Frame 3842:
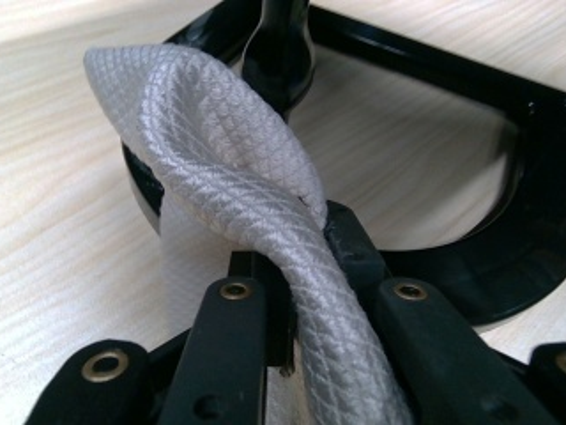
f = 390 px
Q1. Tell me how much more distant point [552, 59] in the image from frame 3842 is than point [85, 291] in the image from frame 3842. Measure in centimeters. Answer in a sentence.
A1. Behind point [85, 291] in the image from frame 3842, at a greater camera distance, sits point [552, 59] in the image from frame 3842, by 15.8 cm.

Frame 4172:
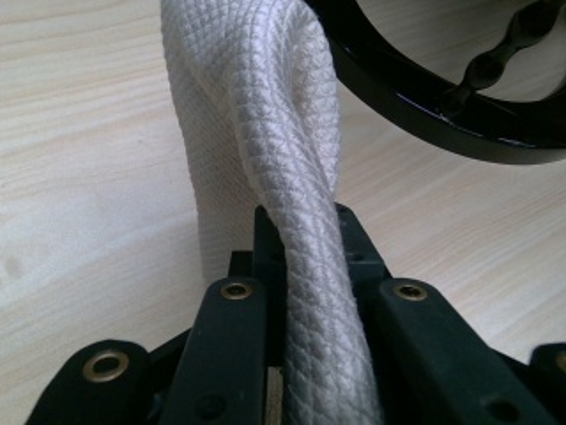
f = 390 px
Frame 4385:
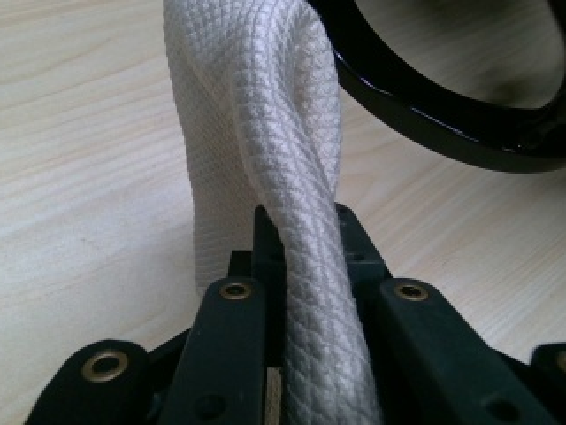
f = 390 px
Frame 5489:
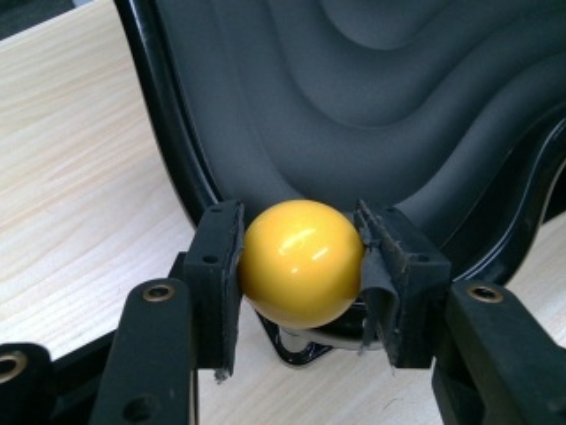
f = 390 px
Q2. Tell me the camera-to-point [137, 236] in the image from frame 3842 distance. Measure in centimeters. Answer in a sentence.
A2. Looking through the camera, point [137, 236] in the image from frame 3842 is about 17.7 cm away.

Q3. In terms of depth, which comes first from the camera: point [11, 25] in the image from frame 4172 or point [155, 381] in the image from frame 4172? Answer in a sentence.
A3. When point [11, 25] in the image from frame 4172 and point [155, 381] in the image from frame 4172 are compared by distance to the camera, the closer is point [155, 381] in the image from frame 4172.

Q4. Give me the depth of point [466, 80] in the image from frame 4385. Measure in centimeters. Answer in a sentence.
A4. Measured from the camera, point [466, 80] in the image from frame 4385 is 26.5 cm away.

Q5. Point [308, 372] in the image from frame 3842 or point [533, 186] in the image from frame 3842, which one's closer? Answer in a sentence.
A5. Looking at point [533, 186] in the image from frame 3842 and point [308, 372] in the image from frame 3842, what sits nearer the lens is point [308, 372] in the image from frame 3842.

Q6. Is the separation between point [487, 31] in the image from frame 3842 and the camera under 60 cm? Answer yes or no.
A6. Yes.

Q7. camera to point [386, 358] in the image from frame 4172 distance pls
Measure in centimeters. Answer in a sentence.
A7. The distance from the camera to point [386, 358] in the image from frame 4172 is 7.0 cm.

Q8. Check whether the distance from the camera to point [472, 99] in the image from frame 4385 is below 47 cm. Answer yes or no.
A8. Yes.

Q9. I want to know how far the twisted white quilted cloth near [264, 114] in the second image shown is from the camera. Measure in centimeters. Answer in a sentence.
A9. The twisted white quilted cloth near [264, 114] in the second image shown is at a depth of 8.1 cm.

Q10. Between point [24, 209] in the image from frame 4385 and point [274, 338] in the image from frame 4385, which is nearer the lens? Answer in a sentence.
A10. From the camera's viewpoint, the closer of point [274, 338] in the image from frame 4385 and point [24, 209] in the image from frame 4385 is point [274, 338] in the image from frame 4385.

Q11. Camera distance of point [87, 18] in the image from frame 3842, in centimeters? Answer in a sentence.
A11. In camera coordinates, point [87, 18] in the image from frame 3842 has a depth of 28.0 cm.

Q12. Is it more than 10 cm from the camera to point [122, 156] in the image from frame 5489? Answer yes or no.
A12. Yes.

